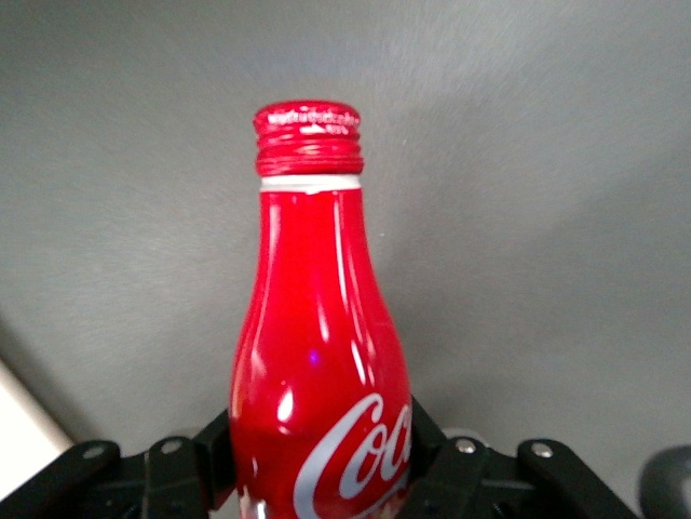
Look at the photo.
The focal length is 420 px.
(1) Please tell me whether the point at (437, 455) or the point at (166, 257) is farther from the camera. Format: JSON
Solution: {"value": "point at (166, 257)"}
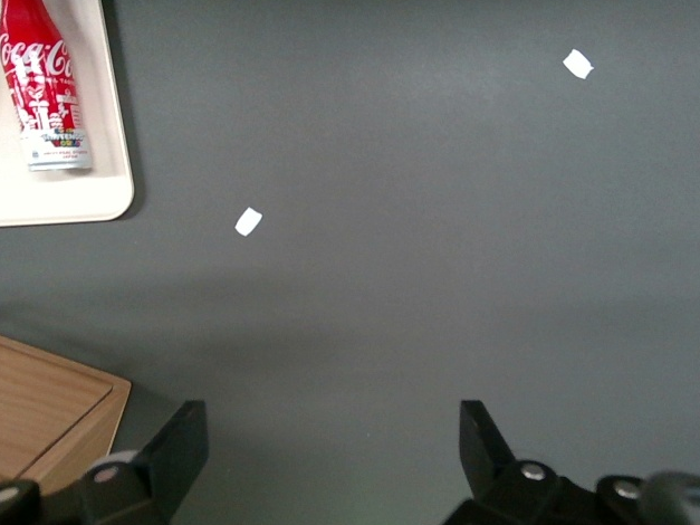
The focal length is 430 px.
(2) Please tell me whether the point at (313, 435) or the point at (575, 165) is farther from the camera. Format: JSON
Solution: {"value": "point at (313, 435)"}
